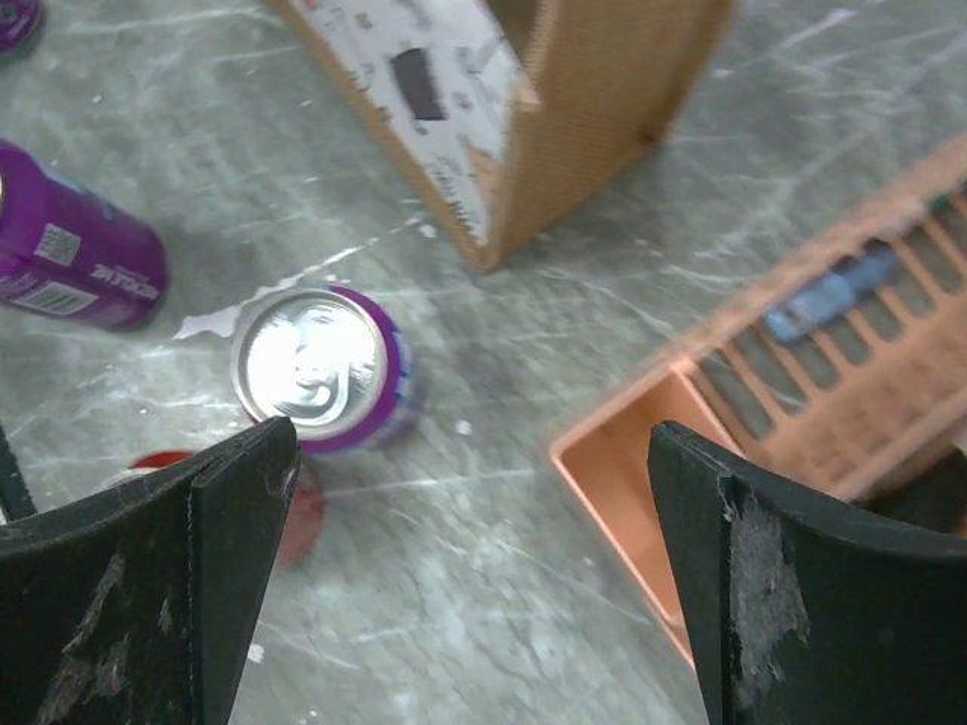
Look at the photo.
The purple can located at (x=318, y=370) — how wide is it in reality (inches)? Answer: Best guess: 2.5in.
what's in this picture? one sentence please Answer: a wrist-camera view of two dark gripper fingers over a scuffed grey-green surface, with some drink cans, a cardboard box and an orange slotted basket around them.
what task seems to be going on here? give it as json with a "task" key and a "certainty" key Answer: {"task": "possibly picking up or sorting items on the surface with the gripper", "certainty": "low, nothing is clearly being held and a single frame doesn't show the goal"}
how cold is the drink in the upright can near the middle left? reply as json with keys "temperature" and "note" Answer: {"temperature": null, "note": "can't tell from a photo how cold it is"}
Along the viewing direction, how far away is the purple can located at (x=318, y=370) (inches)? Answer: Approximately 8.4in.
